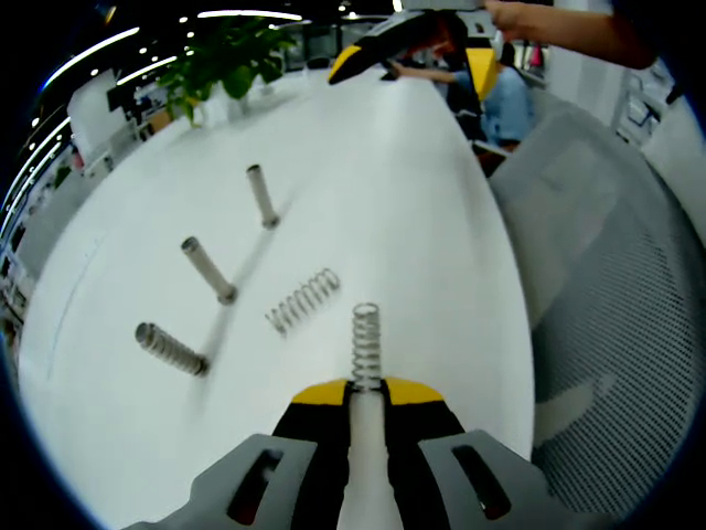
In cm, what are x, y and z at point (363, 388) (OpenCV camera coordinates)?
(0.2, 6.4, 11.7)

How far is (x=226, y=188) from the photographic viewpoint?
9.33 inches

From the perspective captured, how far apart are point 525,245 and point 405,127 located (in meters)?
0.284

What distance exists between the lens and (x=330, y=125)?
34.8 centimetres

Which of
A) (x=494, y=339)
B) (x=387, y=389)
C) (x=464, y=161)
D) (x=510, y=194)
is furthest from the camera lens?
(x=464, y=161)

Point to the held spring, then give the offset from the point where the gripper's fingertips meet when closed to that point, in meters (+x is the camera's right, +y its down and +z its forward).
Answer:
(364,341), offset (-0.001, -0.017, 0.018)

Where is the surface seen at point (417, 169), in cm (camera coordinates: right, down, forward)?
(6.7, -11.9, 25.1)

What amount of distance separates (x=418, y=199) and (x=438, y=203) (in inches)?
0.79

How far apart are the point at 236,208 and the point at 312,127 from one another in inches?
9.01

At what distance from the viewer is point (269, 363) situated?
0.125 meters

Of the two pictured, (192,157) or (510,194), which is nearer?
(510,194)

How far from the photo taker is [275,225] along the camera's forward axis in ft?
0.635

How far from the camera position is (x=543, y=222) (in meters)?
0.174

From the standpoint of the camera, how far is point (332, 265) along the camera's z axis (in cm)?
16.8

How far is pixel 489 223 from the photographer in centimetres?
19.9

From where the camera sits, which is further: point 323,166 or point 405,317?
point 323,166

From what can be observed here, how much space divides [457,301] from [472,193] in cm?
14.3

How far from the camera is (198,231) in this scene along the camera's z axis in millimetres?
194
